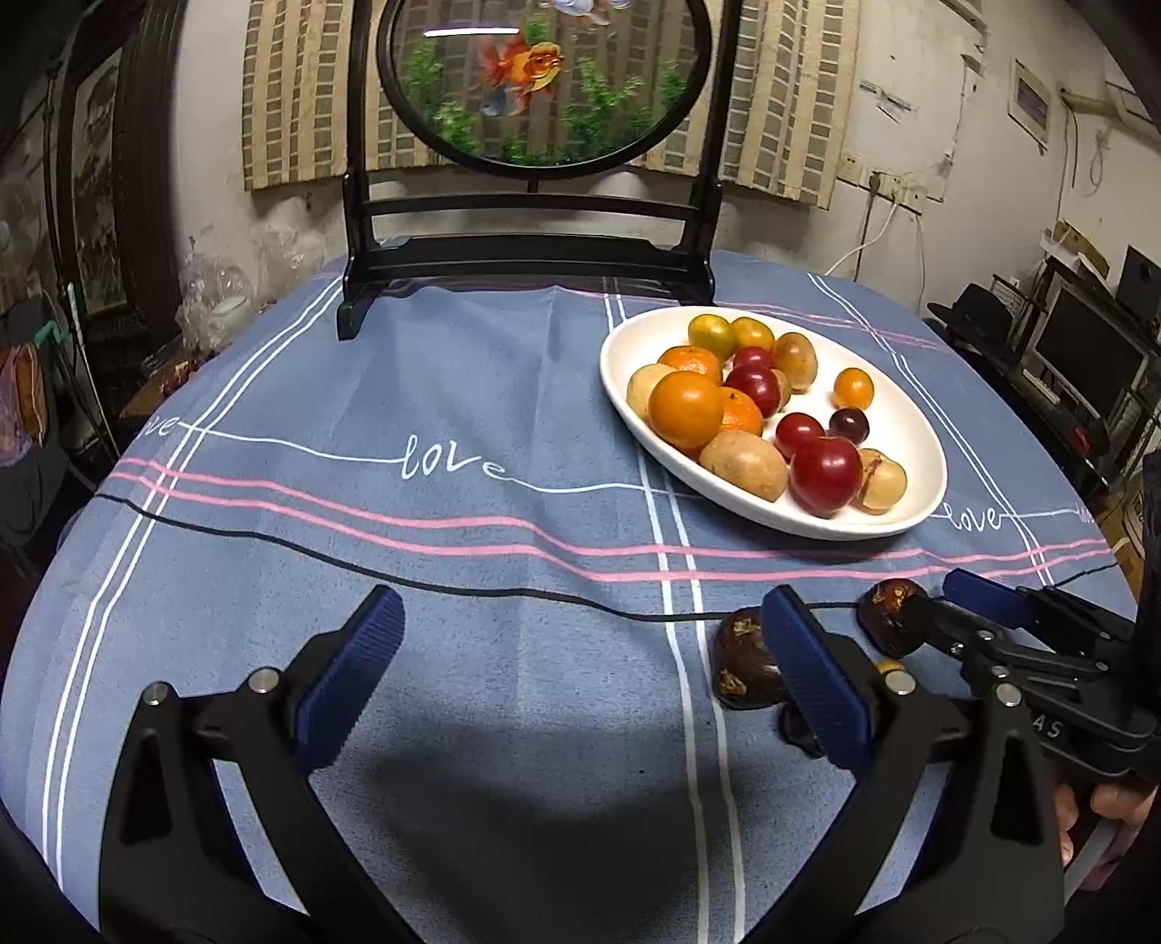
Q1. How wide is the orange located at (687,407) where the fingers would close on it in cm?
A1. around 3.7 cm

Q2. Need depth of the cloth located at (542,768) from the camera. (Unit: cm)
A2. around 13.1 cm

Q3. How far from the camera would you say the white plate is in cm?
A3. around 28.1 cm

